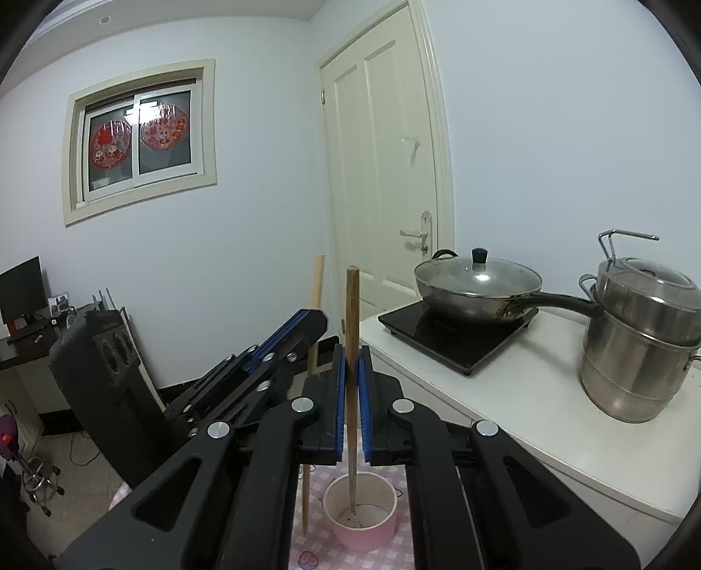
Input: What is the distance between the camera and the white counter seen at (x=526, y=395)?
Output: 37.6 cm
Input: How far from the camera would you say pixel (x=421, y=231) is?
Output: 103.0 cm
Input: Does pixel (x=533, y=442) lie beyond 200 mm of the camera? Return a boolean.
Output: true
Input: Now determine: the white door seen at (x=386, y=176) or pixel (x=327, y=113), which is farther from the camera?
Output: pixel (x=327, y=113)
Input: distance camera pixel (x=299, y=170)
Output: 155.1 cm
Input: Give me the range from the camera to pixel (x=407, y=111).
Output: 91.3 cm
